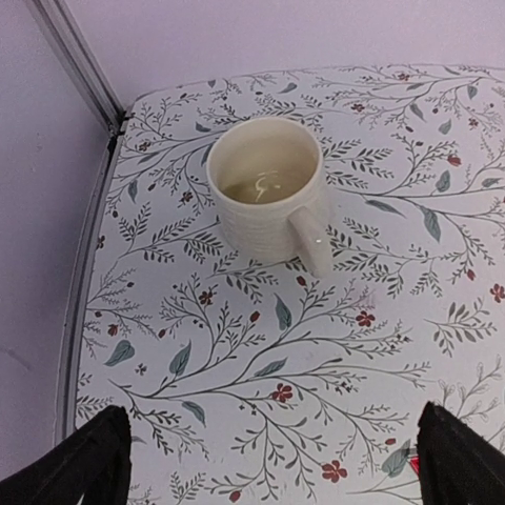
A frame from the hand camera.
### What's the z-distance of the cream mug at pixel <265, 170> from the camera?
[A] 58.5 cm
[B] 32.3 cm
B

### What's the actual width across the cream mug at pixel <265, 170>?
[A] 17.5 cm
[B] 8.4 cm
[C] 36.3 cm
B

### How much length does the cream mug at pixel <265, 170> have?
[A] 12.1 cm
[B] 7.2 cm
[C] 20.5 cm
A

